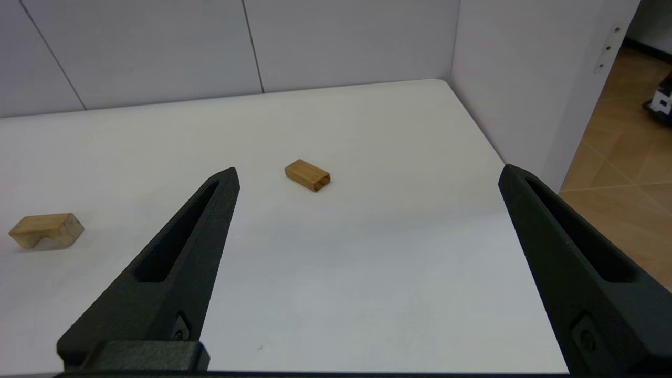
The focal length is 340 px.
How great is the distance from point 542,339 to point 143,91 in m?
0.744

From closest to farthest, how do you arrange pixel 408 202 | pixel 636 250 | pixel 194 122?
pixel 408 202 → pixel 194 122 → pixel 636 250

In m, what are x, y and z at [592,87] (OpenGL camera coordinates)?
(0.219, 0.089, -0.288)

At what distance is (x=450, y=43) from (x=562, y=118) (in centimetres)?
37.7

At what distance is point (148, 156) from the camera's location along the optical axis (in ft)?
1.745

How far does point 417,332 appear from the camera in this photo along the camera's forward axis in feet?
0.894

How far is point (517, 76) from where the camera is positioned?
395mm

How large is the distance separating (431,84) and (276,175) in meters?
0.376

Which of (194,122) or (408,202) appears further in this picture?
(194,122)

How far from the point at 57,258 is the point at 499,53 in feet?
1.922

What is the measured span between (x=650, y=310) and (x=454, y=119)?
19.87 inches

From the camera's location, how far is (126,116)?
0.656 meters

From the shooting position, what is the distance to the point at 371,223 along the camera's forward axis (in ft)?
1.226

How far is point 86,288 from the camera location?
337mm

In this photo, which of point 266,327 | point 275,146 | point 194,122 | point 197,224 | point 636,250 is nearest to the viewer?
point 197,224

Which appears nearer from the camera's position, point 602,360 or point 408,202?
point 602,360

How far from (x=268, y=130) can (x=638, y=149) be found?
2139mm

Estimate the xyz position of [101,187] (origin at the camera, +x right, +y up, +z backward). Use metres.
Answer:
(-0.334, 0.006, -0.476)

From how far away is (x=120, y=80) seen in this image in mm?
648

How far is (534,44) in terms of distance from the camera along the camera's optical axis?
13.90 inches

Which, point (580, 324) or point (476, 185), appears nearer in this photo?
point (580, 324)

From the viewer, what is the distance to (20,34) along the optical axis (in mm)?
593

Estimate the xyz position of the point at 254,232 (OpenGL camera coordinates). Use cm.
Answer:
(-9.3, -4.6, -37.9)
